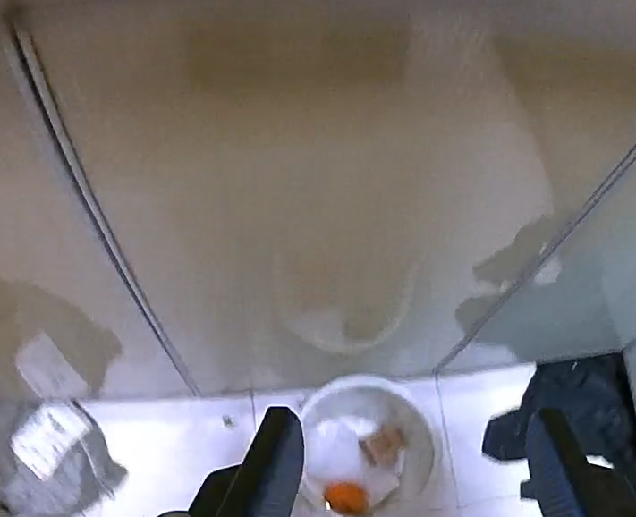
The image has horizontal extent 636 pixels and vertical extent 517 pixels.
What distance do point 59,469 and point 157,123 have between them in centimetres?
60.5

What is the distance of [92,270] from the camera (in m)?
0.39

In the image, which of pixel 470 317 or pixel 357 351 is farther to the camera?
pixel 357 351

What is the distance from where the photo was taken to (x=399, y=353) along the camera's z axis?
0.67 metres

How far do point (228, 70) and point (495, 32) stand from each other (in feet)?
0.39

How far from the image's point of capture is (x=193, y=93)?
0.794ft

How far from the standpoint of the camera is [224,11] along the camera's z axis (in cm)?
20.1

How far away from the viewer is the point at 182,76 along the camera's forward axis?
0.23m

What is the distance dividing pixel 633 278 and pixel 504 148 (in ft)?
1.05

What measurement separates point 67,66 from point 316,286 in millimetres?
290

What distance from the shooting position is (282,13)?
20.5 centimetres

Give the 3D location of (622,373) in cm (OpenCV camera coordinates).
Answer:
(49.8, 19.0, 79.7)

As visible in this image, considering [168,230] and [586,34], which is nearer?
[586,34]

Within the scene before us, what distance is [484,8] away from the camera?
205 millimetres

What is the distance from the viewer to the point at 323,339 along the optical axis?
58.6cm

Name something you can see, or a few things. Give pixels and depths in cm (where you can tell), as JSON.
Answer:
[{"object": "orange peel", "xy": [345, 495], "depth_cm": 65.8}, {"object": "dark cloth", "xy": [580, 414]}, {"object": "white trash bin", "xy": [407, 414], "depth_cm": 65.5}]

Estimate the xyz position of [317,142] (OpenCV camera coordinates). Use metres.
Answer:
(-0.001, -0.060, 0.284)

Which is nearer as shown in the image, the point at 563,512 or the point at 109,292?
the point at 563,512
